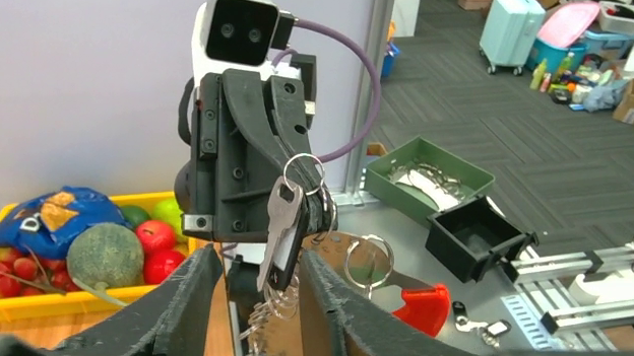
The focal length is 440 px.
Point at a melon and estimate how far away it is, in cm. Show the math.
Location: (105, 252)
Edges: (67, 263), (142, 249)
Size in the image = sqrt((142 - 67)^2 + (263 - 249)^2) = 76 px
Physical size ≈ 11.6 cm
Distance = focal length * physical size / size in the image = 440 * 11.6 / 76 = 67.2 cm
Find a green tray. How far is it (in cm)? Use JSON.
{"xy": [403, 197], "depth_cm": 90.0}
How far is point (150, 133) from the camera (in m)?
0.821
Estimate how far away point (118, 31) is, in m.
0.694
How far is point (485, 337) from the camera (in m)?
0.696
